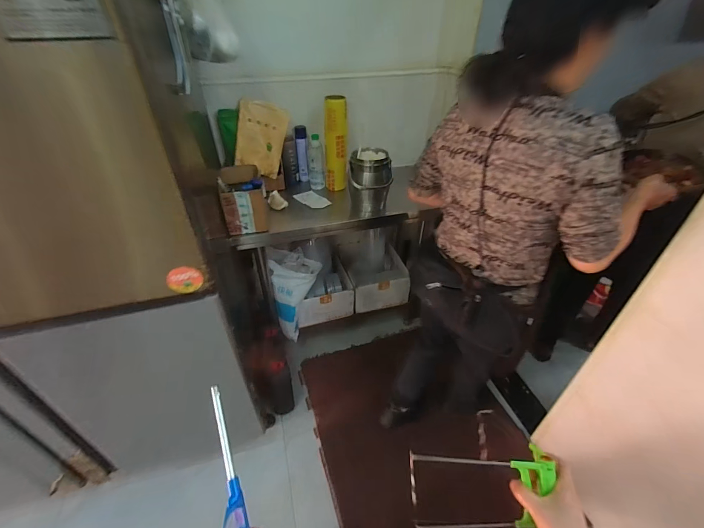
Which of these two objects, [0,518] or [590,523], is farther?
[0,518]

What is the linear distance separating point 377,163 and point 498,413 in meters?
1.085

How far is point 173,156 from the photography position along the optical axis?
64.6cm

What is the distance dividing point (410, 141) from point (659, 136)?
2.788 ft

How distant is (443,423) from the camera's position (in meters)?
1.250

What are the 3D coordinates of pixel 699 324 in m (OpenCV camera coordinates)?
(0.768, 0.133, 0.721)

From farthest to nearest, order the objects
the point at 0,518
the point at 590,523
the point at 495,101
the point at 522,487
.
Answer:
1. the point at 0,518
2. the point at 590,523
3. the point at 495,101
4. the point at 522,487

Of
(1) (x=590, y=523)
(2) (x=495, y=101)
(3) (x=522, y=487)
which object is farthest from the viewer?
(1) (x=590, y=523)

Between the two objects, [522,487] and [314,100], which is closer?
[522,487]

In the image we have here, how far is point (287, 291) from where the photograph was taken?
1.375 metres

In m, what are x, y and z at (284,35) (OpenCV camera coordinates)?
(-0.278, -0.935, 1.335)

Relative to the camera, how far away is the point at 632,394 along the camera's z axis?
89.9 cm

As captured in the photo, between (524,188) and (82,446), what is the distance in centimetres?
148.1

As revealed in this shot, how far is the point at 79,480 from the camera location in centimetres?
111.2

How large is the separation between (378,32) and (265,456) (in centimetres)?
182.3

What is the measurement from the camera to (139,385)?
115.1cm

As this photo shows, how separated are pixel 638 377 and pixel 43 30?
1441 millimetres

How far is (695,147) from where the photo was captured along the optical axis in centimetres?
102.6

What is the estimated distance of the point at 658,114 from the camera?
44.71 inches

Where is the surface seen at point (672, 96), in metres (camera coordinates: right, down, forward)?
(1.060, -0.554, 1.077)

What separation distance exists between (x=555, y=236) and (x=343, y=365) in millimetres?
1134

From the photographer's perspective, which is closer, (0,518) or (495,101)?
(495,101)

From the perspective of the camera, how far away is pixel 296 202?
4.374 feet
